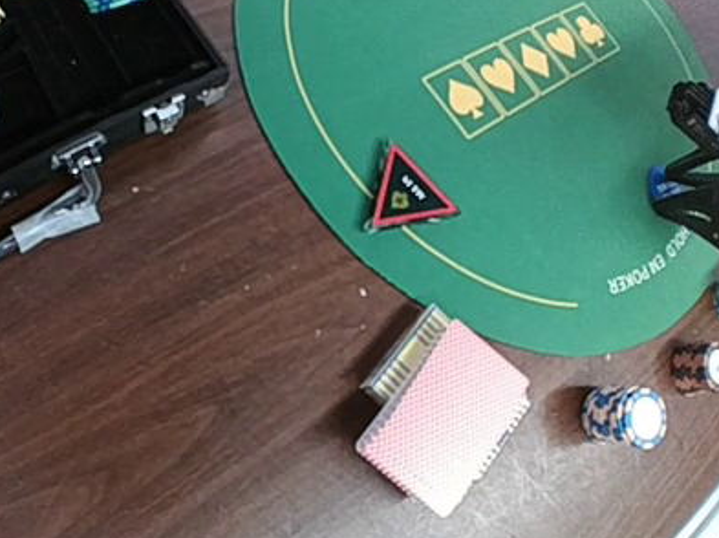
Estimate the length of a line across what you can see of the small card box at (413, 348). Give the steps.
Real size ≈ 6.7 cm
Edges: (373, 397), (443, 313)
Apparent size = √((443 − 373)² + (397 − 313)²) = 109 px
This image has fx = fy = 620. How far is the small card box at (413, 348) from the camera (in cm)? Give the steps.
Distance from the camera = focal length × real size ÷ apparent size = 620 × 6.7 ÷ 109 = 38.1 cm
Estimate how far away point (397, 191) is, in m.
0.384
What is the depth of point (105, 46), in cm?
34.5
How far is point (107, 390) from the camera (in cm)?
33.3
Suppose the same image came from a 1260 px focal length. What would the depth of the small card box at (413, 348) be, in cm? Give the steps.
Distance from the camera = focal length × real size ÷ apparent size = 1260 × 6.7 ÷ 109 = 77.4 cm
